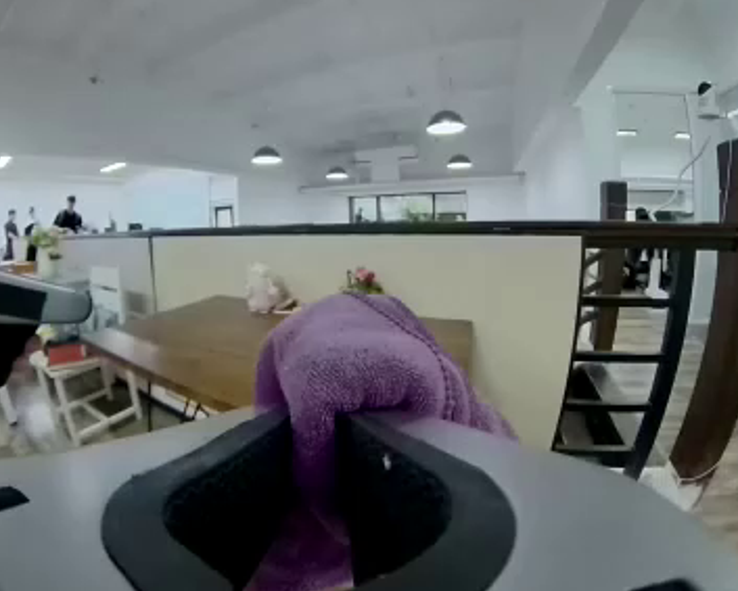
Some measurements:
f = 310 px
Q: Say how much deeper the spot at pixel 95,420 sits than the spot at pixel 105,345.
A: 0.67m
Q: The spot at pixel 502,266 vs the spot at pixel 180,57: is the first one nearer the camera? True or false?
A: true
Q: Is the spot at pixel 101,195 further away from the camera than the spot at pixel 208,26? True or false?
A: true
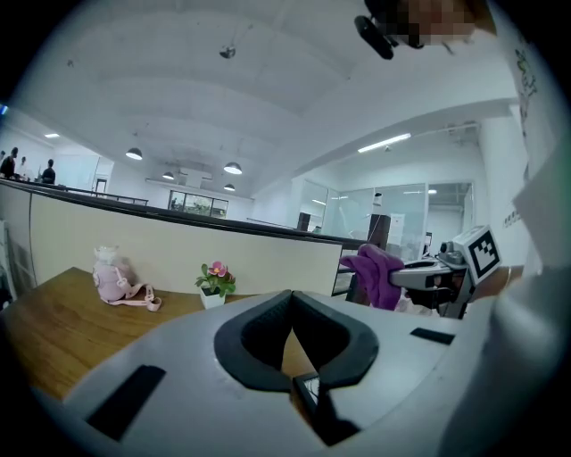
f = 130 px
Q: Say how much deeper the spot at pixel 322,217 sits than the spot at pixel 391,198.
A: 1.23m
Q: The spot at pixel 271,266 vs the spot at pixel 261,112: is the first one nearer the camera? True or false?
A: true
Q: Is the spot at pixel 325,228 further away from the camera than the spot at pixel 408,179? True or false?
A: true
